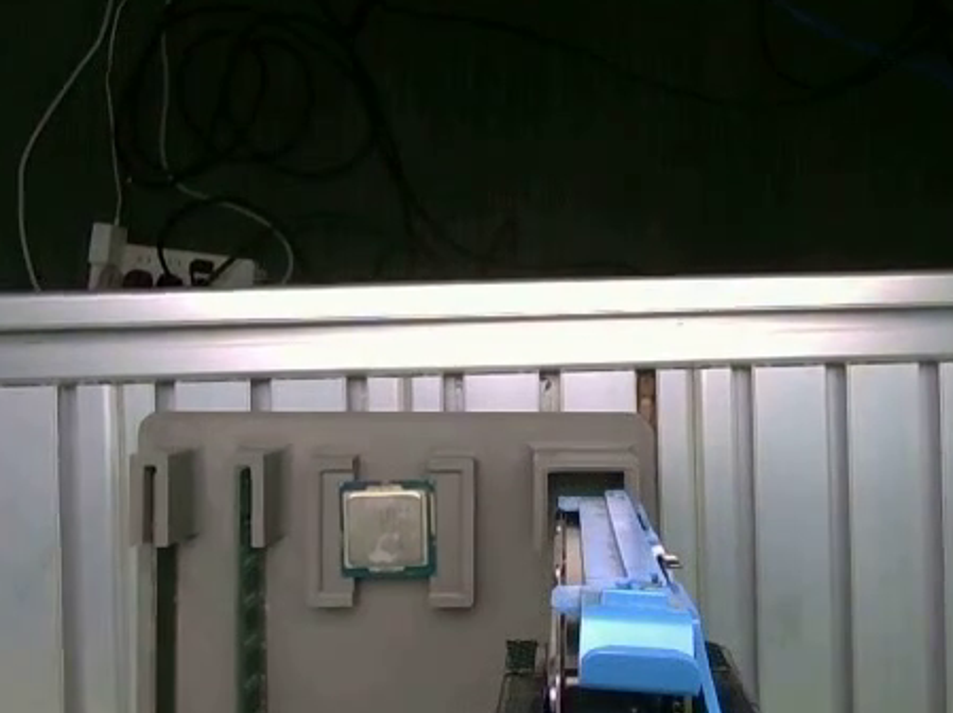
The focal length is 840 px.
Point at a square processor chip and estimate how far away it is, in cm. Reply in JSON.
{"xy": [385, 529], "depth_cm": 32.6}
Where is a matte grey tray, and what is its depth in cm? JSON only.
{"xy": [487, 663], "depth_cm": 33.8}
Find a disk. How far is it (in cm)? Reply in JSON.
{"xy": [633, 650], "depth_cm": 12.8}
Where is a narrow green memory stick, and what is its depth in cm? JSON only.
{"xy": [251, 599], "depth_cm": 32.4}
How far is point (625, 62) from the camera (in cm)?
120.6
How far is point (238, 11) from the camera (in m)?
1.194
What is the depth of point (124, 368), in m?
0.346
